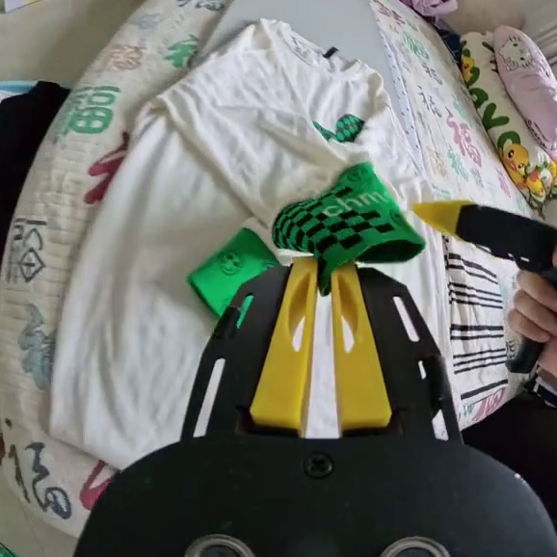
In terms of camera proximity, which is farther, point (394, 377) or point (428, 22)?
point (428, 22)

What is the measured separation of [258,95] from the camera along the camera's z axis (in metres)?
0.314

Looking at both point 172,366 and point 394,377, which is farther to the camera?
point 172,366

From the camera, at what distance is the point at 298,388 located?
0.233 ft

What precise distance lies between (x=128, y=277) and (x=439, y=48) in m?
1.489

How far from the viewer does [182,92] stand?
26.9 cm

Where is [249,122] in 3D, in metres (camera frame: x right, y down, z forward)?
(-0.042, -0.189, 0.300)

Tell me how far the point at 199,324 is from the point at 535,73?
4.792 feet

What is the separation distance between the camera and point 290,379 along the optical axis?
2.89 inches

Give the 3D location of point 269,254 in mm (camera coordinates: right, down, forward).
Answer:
(-9, -21, 247)

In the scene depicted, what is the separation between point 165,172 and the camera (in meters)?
0.251

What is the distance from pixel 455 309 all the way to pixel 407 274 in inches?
5.92

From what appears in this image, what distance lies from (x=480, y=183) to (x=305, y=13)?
647 mm

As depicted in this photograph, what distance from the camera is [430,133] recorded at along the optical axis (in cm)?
51.1

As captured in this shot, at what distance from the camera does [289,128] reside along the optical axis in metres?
0.321

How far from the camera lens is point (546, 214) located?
0.957m

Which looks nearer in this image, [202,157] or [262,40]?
[202,157]

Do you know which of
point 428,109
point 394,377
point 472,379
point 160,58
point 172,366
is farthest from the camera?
point 428,109

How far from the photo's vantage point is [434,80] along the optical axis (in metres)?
0.638

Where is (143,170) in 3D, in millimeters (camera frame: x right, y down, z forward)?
(-140, -103, 242)

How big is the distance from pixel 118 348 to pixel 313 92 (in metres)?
0.422

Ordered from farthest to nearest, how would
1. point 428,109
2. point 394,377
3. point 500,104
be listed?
1. point 500,104
2. point 428,109
3. point 394,377

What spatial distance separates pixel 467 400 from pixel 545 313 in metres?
0.344
